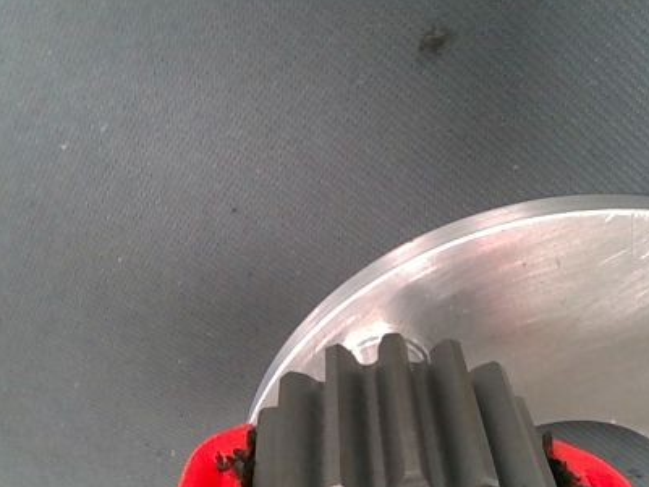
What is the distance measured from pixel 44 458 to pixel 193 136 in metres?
0.085

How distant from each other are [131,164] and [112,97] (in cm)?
1.1

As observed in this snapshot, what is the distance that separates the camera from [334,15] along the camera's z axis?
0.336 ft

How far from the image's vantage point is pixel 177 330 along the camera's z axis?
0.414ft

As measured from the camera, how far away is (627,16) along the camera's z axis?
0.332ft

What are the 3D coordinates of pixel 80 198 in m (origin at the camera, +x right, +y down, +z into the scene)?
(-0.044, -0.008, 0.116)

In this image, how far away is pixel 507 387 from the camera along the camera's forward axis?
86mm

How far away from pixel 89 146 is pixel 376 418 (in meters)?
0.069

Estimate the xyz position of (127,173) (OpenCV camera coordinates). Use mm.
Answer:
(-35, -12, 114)

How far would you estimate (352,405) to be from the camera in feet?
0.264

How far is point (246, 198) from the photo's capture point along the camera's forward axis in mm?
115

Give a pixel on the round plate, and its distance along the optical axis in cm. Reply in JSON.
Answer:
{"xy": [614, 311], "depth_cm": 10.9}

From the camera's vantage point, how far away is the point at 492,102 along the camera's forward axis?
107 mm

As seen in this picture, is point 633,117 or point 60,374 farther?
point 60,374

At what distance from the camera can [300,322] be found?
0.407 ft

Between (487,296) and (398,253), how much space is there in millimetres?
17

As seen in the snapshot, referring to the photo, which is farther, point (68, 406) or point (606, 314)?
point (68, 406)
